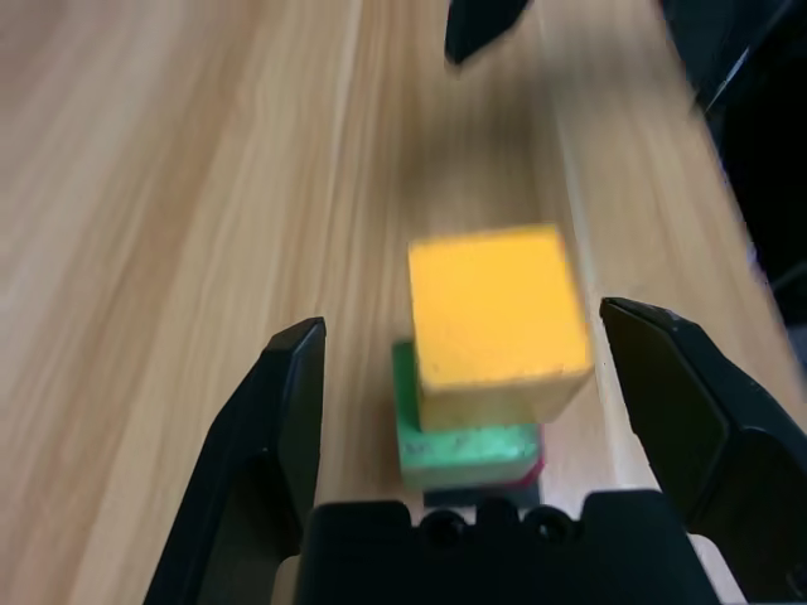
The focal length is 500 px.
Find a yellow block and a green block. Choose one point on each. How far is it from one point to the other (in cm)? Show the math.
Yellow block: pixel (499, 324), depth ≈ 12.5 cm
Green block: pixel (494, 454), depth ≈ 15.0 cm
Offset across the image ≈ 4.0 cm
Depth offset = 15.0 - 12.5 = 2.5 cm
Total distance = sqrt(offset across the image^2 + depth offset^2) = sqrt(4.0^2 + 2.5^2) = 4.7 cm
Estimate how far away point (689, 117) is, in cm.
31.0
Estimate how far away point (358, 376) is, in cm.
23.7
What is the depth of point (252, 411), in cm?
8.8
